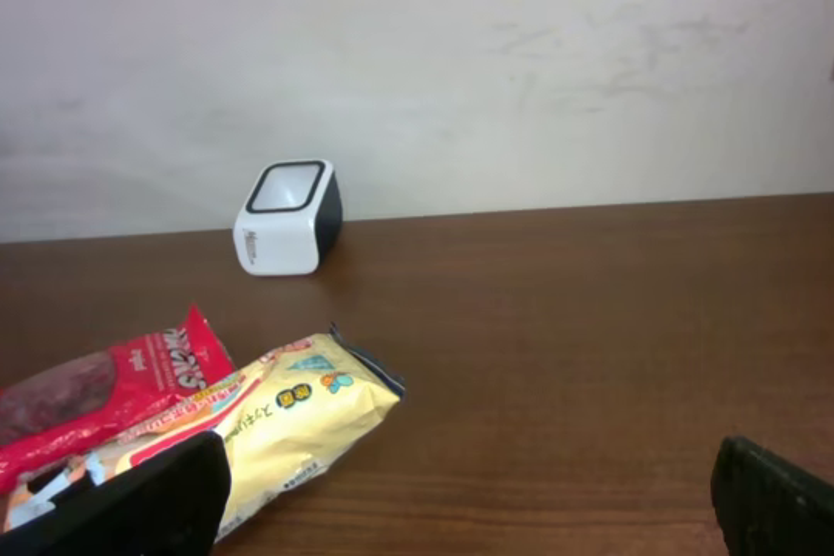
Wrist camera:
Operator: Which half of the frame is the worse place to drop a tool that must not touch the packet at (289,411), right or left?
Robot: left
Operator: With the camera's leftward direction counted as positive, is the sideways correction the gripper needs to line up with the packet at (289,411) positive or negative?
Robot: positive
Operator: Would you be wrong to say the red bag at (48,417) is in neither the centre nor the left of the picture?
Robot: yes
